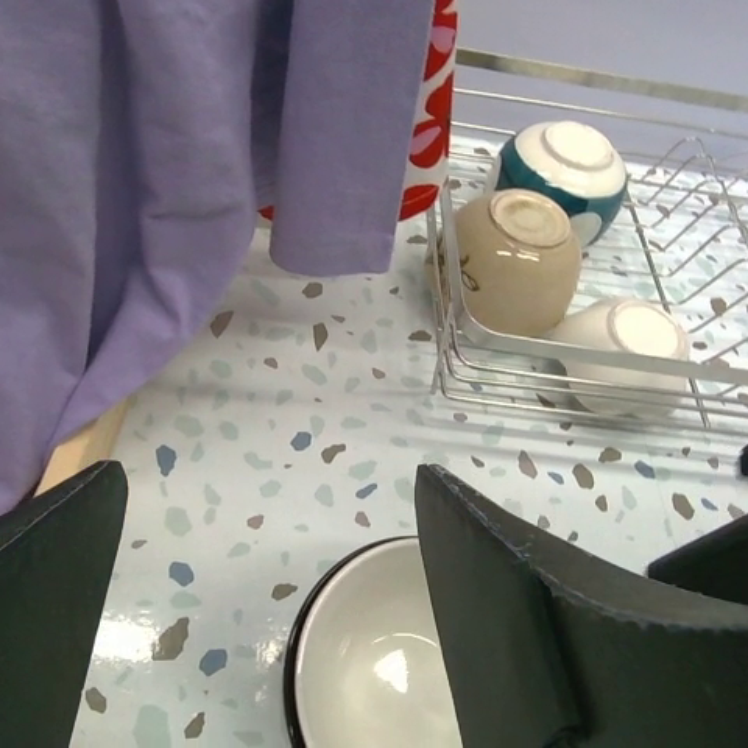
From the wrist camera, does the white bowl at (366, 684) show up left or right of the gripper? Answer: right
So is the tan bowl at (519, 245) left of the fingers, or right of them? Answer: right
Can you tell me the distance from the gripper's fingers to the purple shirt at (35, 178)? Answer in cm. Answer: 17.8
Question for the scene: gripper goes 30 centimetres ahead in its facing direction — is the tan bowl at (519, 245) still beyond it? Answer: no
